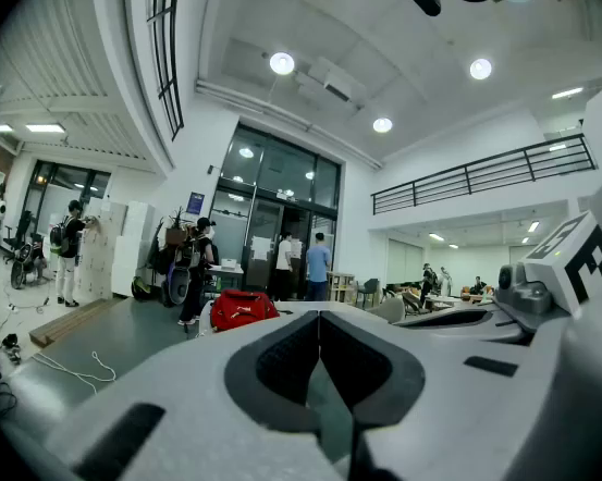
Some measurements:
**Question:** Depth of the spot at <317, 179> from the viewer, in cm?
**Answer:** The range from the camera to the spot at <317, 179> is 482.8 cm.

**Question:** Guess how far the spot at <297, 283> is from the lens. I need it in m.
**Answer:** The estimated depth of the spot at <297, 283> from the camera is 4.318 m.

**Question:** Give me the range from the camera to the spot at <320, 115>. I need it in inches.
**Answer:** The estimated depth of the spot at <320, 115> from the camera is 157.1 in.

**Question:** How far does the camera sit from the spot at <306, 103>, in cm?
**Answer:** The distance from the camera to the spot at <306, 103> is 371.9 cm.

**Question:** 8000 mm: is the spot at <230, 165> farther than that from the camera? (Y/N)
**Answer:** N

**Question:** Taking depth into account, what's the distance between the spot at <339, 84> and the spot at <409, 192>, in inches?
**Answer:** The distance from the spot at <339, 84> to the spot at <409, 192> is 135.6 in.

